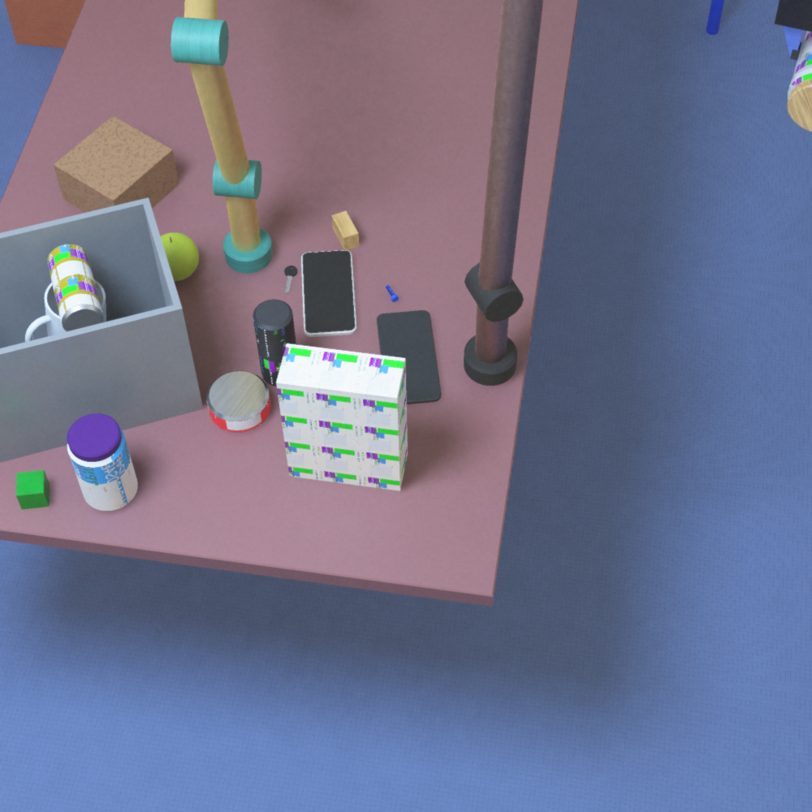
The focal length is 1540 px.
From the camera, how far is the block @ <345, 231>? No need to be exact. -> 7 ft
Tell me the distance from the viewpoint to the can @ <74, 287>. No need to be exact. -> 6 ft
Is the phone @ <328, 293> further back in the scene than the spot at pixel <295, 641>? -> no
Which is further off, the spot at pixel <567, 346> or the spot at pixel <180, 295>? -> the spot at pixel <567, 346>
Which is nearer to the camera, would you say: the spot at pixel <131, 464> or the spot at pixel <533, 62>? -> the spot at pixel <533, 62>
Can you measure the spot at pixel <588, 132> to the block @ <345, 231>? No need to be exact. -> 4 ft
